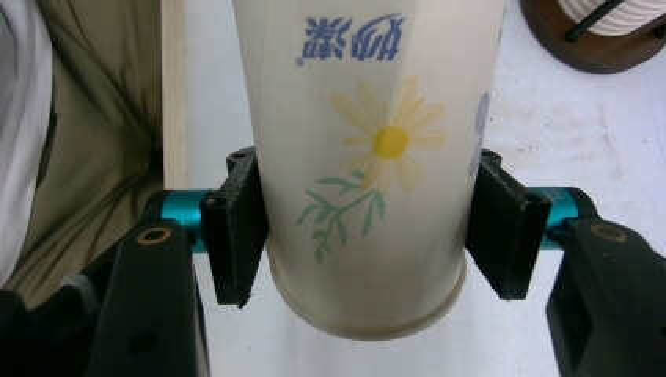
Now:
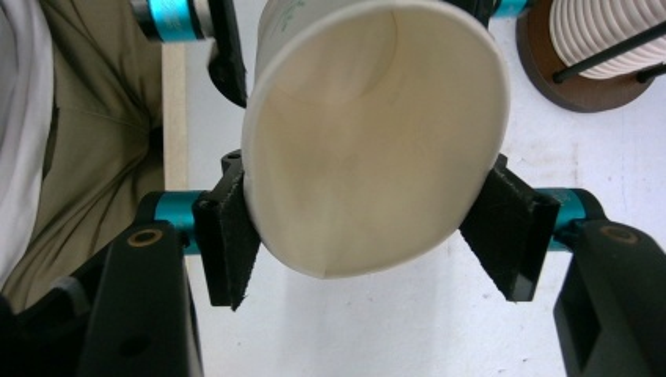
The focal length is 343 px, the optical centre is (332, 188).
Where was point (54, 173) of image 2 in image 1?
[48, 182]
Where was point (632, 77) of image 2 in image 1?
[648, 33]
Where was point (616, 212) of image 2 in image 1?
[656, 180]
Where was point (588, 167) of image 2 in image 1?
[618, 130]
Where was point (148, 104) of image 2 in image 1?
[150, 119]
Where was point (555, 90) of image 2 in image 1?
[571, 50]
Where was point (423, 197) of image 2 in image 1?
moved
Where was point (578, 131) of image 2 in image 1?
[601, 93]
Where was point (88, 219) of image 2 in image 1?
[84, 234]
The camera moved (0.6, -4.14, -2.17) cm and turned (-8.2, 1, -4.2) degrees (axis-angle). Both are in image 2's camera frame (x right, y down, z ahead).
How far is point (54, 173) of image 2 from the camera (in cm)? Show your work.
Match in image 1: (48, 182)
Lens distortion: small
Without the rotation = (48, 182) rotated by (8.2, -1, 4.2) degrees = (36, 110)
Shift in y = 110 − 173 = -63 px
Pixels from centre = 110 − 188 = -78 px
Depth = (focal length × move down − pixels from centre × move ahead) / shift = (343 × (-4.14) − (-78) × (-2.17)) / (-63) = (-1420.02 − 169.26) / (-63) = -1589.28 / (-63) = 25.2 cm
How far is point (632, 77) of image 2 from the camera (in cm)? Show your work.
Match in image 1: (648, 33)
Lens distortion: small
Without the rotation = (648, 33) rotated by (8.2, -1, 4.2) degrees = (673, -2)
Shift in y = -2 − 77 = -79 px
Pixels from centre = -2 − 188 = -190 px
Depth = (focal length × move down − pixels from centre × move ahead) / shift = (343 × (-4.14) − (-190) × (-2.17)) / (-79) = (-1420.02 − 412.3) / (-79) = -1832.32 / (-79) = 23.2 cm
